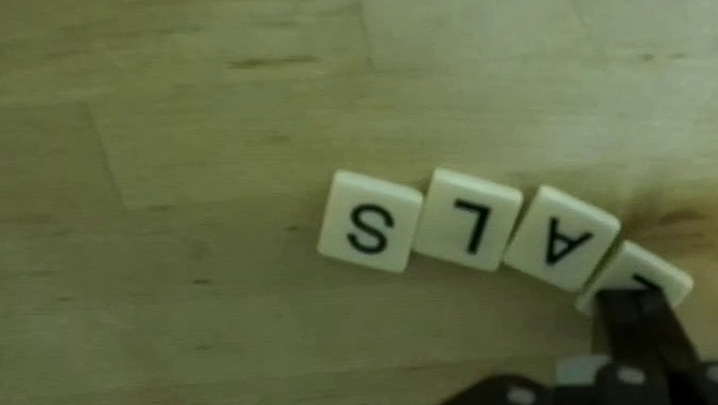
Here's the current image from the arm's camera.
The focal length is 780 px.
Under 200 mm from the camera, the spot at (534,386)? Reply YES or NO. YES
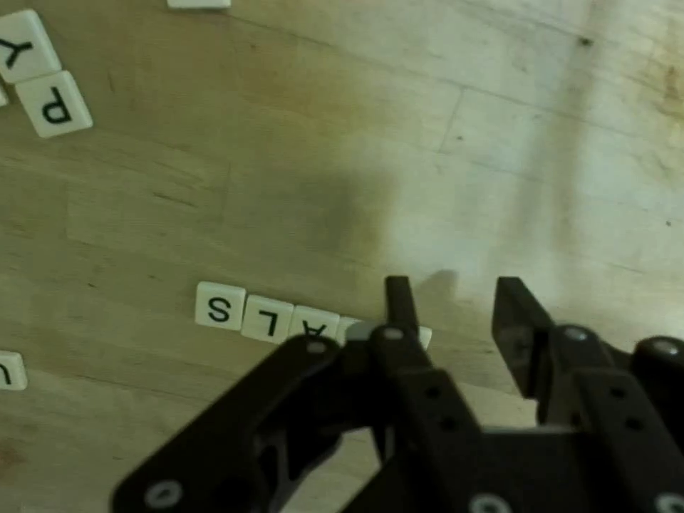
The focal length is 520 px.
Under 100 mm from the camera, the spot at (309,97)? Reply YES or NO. NO
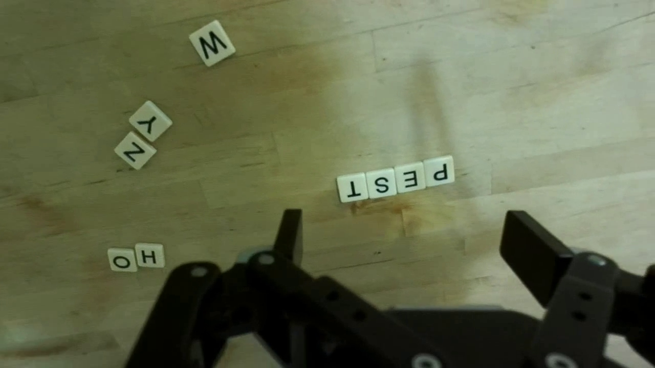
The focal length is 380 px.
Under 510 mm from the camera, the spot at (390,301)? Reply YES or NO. YES
